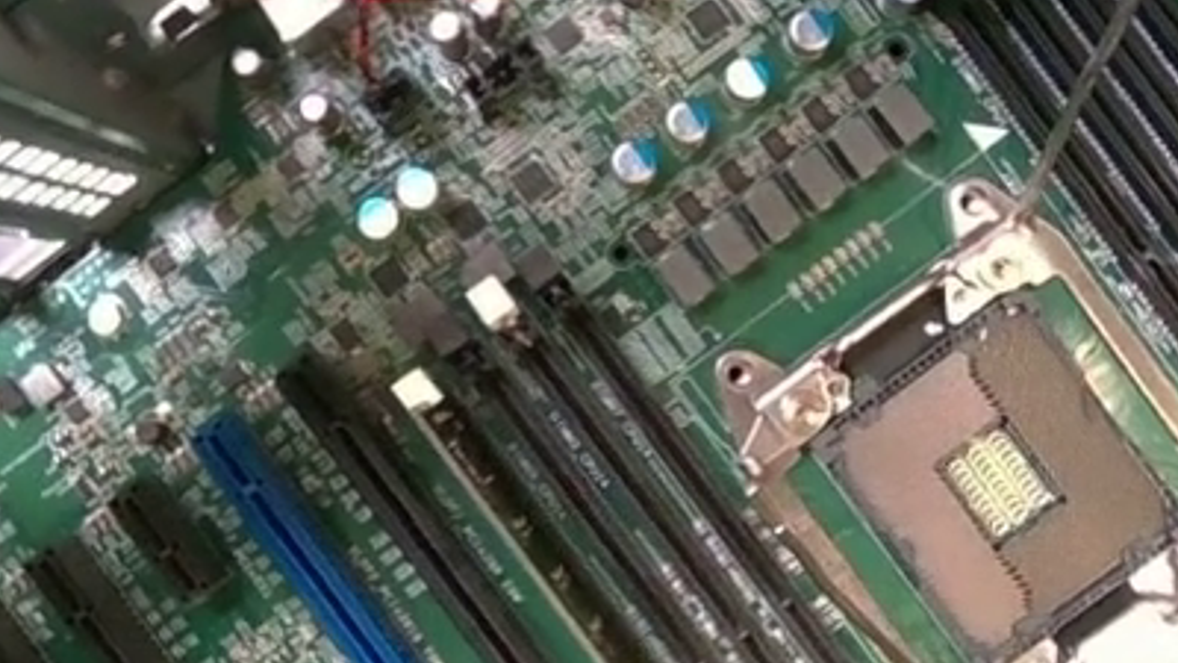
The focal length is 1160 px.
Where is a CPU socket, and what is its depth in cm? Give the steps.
Pixel: (996, 484)
Edges: (835, 602), (1168, 373)
Size in pixels = √((1168 - 835)² + (602 - 373)²) = 404 px
Physical size ≈ 7.8 cm
Distance from the camera = focal length · physical size / size in pixels = 1160 · 7.8 / 404 = 22.4 cm
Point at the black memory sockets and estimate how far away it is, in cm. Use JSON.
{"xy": [711, 602], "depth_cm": 22.2}
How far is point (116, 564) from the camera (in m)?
0.230
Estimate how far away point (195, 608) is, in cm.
23.0
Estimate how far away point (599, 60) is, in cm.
22.6
